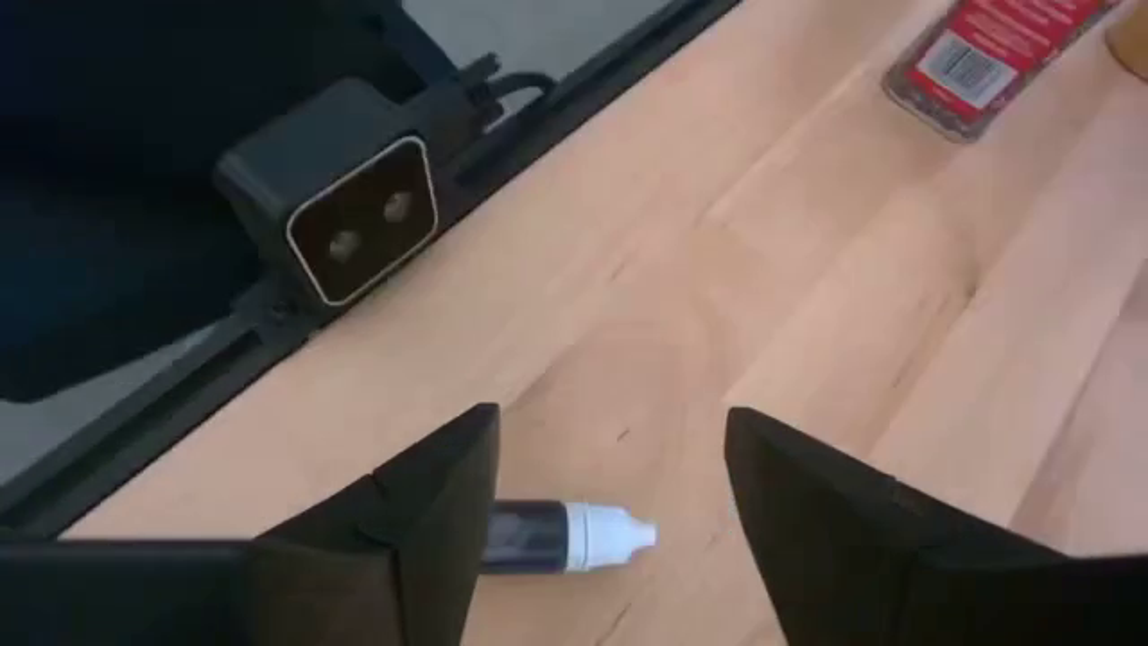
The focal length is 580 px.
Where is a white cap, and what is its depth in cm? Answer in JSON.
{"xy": [573, 535], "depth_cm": 14.7}
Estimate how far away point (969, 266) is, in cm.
21.8
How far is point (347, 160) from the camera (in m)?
0.137
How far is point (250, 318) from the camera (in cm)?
17.4
